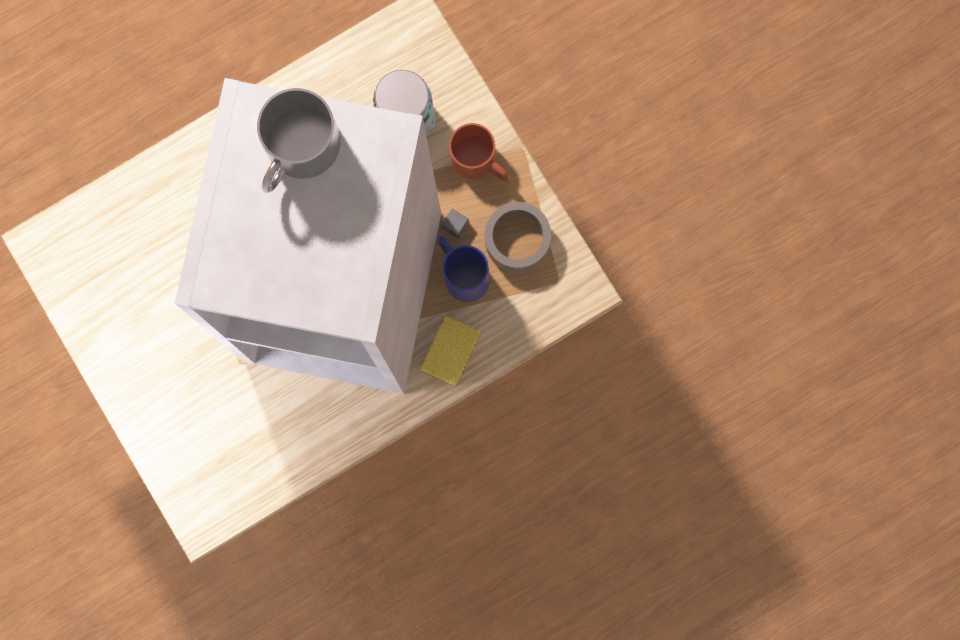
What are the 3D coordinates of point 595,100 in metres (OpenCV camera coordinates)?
(0.217, -0.413, 3.605)

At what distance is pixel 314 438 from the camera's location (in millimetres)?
2878

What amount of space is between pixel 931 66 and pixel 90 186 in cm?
161.5

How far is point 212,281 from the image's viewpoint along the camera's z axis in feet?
7.555

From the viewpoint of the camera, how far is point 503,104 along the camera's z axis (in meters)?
3.607

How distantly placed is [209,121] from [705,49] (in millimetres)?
1092

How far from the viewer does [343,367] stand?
9.426 ft

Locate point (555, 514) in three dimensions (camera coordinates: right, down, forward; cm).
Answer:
(13.8, 35.5, 349.7)

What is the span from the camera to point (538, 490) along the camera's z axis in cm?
350.4

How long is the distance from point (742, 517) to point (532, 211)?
904 mm

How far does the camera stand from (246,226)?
2.311m

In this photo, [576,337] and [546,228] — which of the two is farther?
[576,337]

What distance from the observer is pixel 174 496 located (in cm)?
286.9

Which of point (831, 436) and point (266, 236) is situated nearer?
point (266, 236)

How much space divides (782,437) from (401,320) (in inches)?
45.30

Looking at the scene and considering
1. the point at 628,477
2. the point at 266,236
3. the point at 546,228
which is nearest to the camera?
the point at 266,236

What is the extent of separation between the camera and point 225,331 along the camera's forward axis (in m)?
2.579
